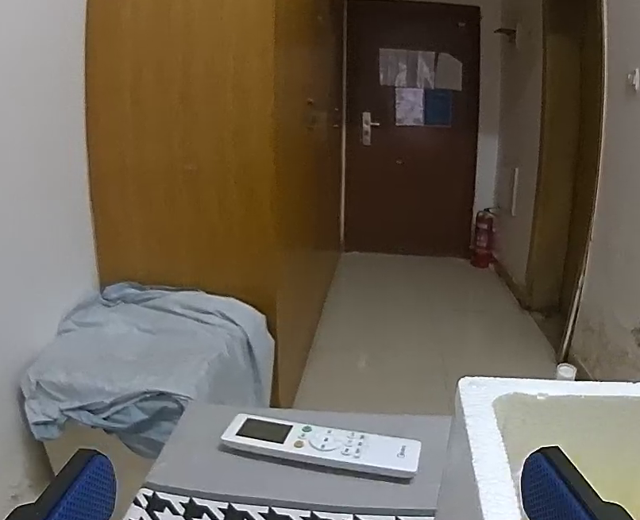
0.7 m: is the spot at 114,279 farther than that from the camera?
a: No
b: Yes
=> b
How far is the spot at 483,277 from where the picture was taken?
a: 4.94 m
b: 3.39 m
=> b
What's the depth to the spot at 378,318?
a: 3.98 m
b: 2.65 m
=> b
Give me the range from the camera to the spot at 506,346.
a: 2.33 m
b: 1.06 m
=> a
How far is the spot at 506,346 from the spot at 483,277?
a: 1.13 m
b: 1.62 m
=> a
